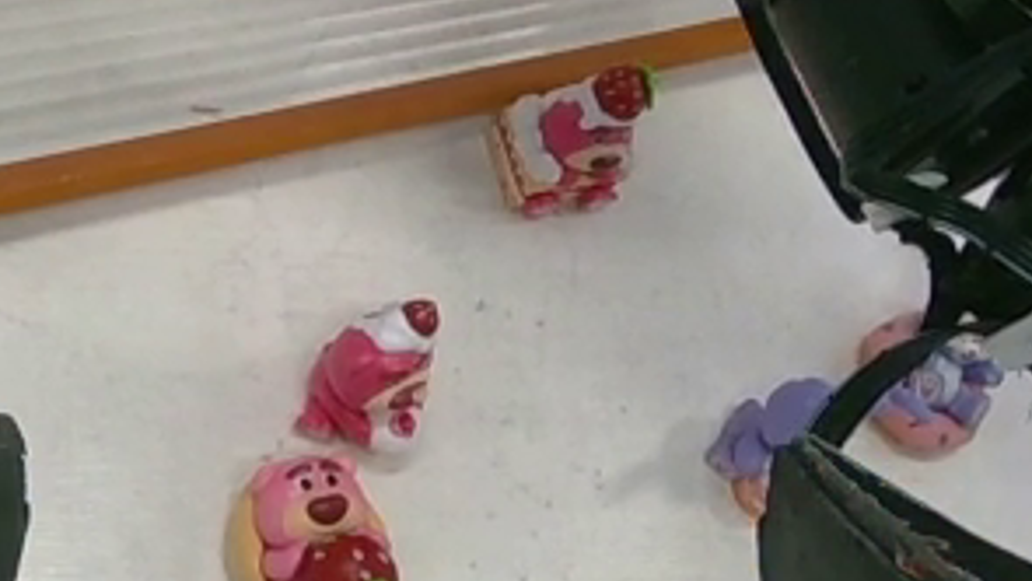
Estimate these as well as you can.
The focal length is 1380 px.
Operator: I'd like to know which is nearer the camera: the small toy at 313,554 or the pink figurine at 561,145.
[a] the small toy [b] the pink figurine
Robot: [a]
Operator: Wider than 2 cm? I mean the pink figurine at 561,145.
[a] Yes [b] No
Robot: [a]
